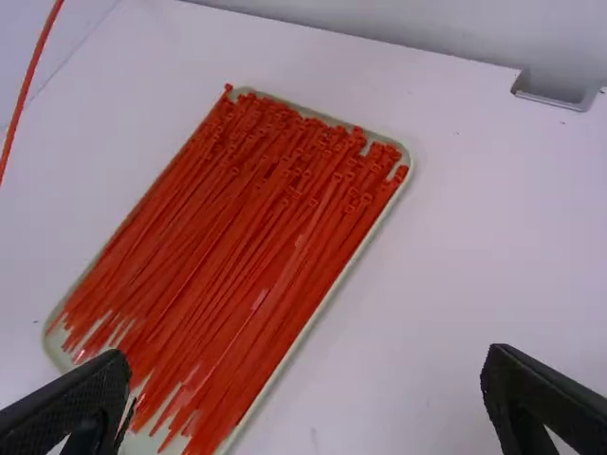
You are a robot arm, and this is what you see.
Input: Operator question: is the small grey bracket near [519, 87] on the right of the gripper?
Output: yes
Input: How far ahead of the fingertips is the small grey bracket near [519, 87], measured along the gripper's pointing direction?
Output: about 304 mm
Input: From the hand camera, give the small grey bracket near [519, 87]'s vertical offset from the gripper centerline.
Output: up: 43 mm
